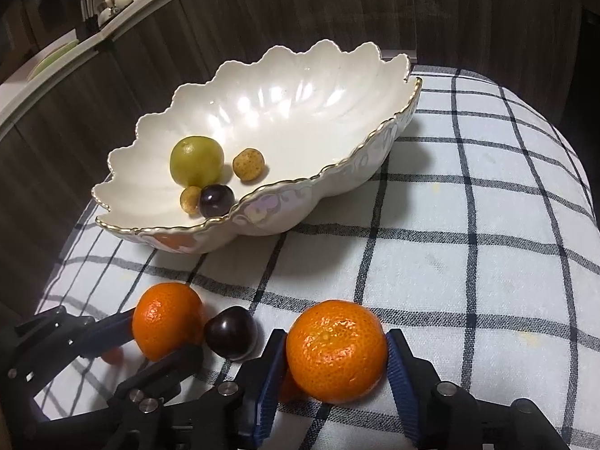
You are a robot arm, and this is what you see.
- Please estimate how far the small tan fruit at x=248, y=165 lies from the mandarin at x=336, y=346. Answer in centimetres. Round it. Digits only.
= 15
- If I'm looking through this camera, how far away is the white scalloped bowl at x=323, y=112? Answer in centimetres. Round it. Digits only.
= 25
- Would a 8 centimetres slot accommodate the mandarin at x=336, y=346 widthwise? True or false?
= true
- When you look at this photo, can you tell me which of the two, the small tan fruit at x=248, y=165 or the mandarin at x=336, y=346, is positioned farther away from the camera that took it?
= small tan fruit
